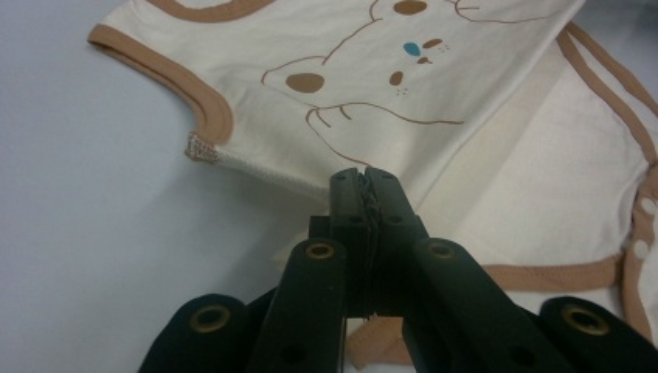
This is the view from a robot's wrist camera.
Depth of the spot at pixel [570, 221] from the viewer? In inches, please. -> Its depth is about 6.8 inches.
What distance is the spot at pixel [536, 108] from the camera at? In inches, please. -> It's 8.2 inches away.
i need the depth for the spot at pixel [207, 20]
In inches, please. -> It's roughly 8.6 inches from the lens.
Estimate how far from the lens the spot at pixel [346, 28] is. In inches, please. -> 8.9 inches.
I'd like the distance from the camera to the spot at pixel [205, 83]. In inches, please. -> The depth is 7.6 inches.
Compute the depth of the spot at pixel [44, 205] in camera coordinates. In inches, please. -> Looks like 5.9 inches.
Judge whether the spot at pixel [165, 157] lies more than 20 inches away from the camera. (yes/no) -> no
